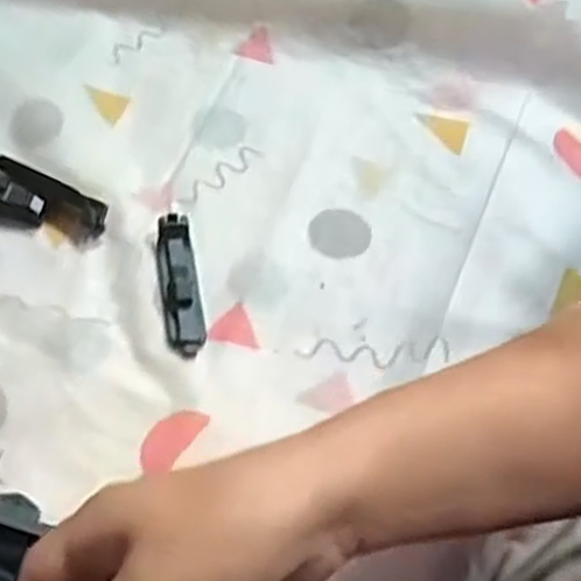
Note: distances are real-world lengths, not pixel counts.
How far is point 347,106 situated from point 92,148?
146 millimetres

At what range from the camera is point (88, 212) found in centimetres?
45.6

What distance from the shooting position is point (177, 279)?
0.438 metres

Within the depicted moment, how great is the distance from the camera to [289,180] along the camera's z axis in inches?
19.15

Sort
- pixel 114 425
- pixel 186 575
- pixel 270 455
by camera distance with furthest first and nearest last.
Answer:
pixel 114 425 > pixel 270 455 > pixel 186 575

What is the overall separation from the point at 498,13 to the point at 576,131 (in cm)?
7.9

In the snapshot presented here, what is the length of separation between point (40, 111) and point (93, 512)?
0.858 feet

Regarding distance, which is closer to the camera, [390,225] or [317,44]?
[390,225]

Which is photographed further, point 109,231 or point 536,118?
point 536,118

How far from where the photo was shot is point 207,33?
54.1 centimetres

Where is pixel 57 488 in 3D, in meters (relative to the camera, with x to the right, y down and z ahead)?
(-0.102, 0.087, 0.384)

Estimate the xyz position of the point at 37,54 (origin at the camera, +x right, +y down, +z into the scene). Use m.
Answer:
(-0.150, -0.141, 0.519)

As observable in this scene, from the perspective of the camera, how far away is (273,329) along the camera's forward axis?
437mm

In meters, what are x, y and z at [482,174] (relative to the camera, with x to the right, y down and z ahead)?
(0.101, -0.062, 0.491)

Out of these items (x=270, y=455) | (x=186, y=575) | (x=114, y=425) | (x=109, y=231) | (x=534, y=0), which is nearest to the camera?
(x=186, y=575)

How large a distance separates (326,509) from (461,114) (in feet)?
0.946

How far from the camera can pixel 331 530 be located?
29.9 centimetres

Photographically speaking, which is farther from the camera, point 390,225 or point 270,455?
point 390,225

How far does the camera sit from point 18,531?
0.365 m

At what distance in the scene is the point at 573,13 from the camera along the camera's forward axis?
51.5 cm

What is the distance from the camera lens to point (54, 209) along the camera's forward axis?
464 mm

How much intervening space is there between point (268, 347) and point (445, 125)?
0.564 feet

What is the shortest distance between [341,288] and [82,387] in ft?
0.449
